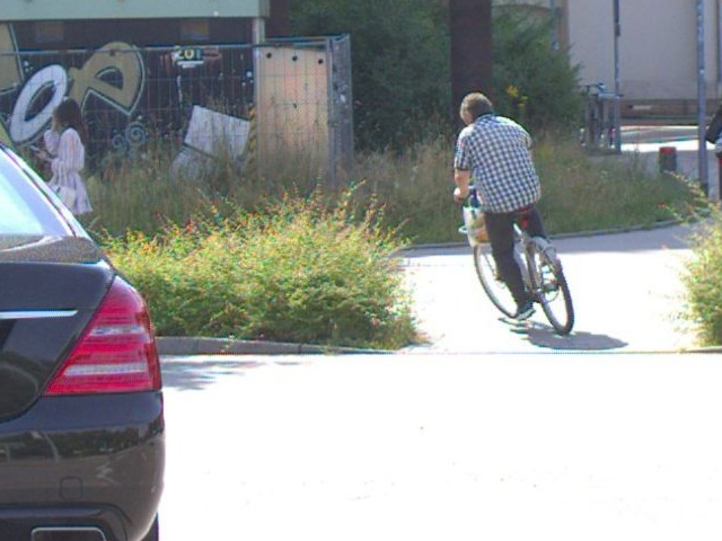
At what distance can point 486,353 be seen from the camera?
27.7 m

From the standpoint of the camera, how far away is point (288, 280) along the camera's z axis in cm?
2841

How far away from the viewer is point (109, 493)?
372 inches

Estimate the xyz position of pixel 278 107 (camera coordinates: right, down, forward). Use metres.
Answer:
(-0.85, -1.66, 39.60)

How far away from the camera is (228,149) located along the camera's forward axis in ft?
130

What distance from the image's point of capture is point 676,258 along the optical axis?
3491 centimetres

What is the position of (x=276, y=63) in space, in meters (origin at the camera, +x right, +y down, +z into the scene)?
(-0.86, -2.11, 39.60)

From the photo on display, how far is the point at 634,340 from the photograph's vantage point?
28119mm

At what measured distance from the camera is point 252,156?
3896cm

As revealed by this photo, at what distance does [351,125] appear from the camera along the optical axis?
132ft

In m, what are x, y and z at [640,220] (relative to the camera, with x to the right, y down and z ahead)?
(2.84, -0.50, 39.44)

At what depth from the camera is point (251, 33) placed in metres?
39.6
